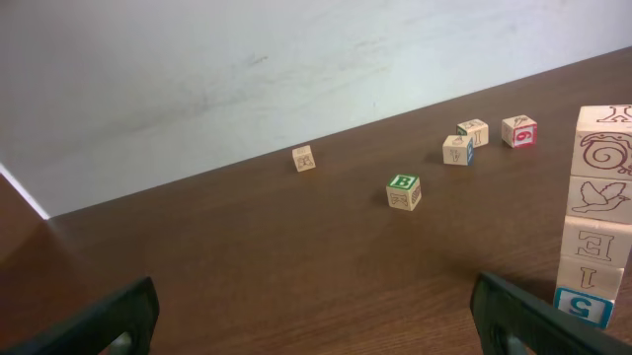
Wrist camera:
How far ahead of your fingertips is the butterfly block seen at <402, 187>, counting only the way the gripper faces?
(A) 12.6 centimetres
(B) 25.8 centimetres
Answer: B
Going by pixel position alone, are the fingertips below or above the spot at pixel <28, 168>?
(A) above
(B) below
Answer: B
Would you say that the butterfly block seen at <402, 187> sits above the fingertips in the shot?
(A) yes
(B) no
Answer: A
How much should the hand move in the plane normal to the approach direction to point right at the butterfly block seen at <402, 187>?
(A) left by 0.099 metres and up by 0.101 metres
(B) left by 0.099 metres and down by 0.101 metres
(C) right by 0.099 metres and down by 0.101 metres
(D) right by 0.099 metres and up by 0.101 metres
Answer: C
